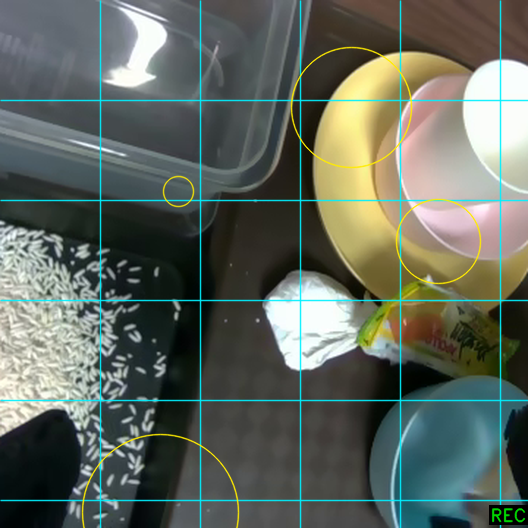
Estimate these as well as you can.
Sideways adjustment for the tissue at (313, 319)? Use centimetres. right: 1.4 cm
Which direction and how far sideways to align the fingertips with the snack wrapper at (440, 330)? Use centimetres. right: 9.1 cm
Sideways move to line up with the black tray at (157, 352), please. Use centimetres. left: 7.2 cm
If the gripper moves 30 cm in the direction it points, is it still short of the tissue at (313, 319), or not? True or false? false
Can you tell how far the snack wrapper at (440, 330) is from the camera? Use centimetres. approx. 28.8 cm
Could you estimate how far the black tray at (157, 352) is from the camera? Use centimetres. approx. 26.3 cm
